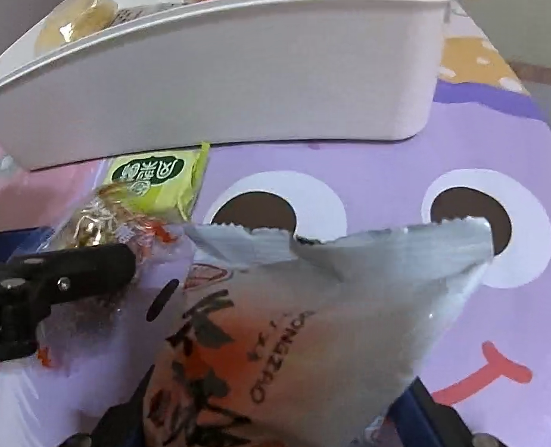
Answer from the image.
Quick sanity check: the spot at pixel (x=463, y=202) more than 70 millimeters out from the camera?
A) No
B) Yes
B
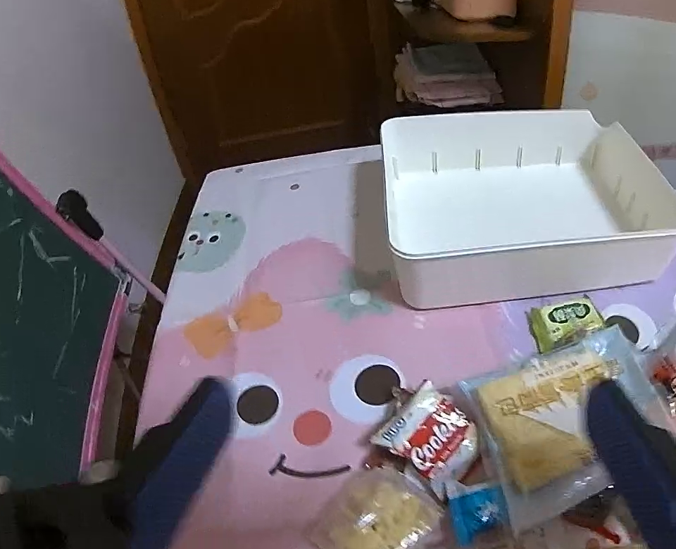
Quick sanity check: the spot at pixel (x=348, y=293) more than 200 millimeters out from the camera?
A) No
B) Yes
B
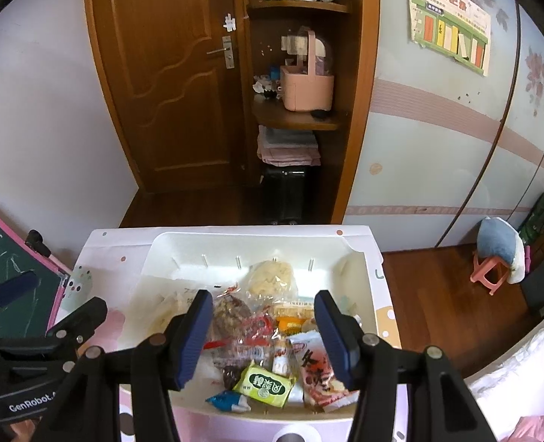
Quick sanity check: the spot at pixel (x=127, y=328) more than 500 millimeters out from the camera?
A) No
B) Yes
A
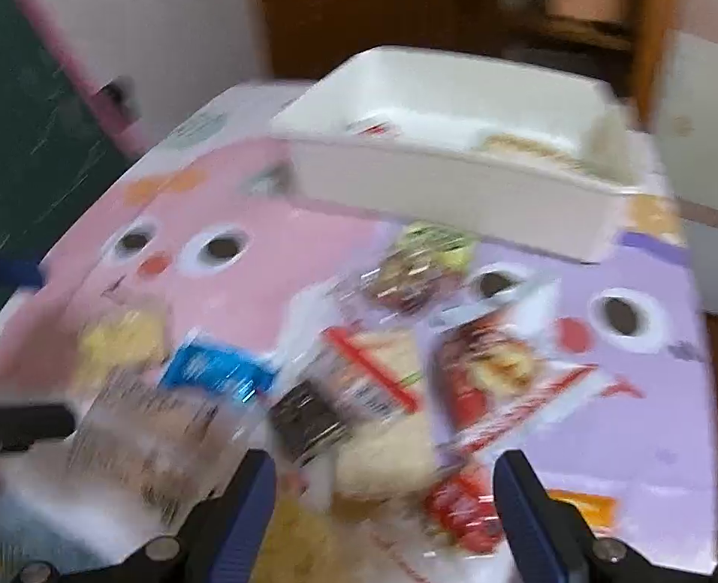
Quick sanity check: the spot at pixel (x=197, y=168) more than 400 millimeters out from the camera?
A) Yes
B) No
A
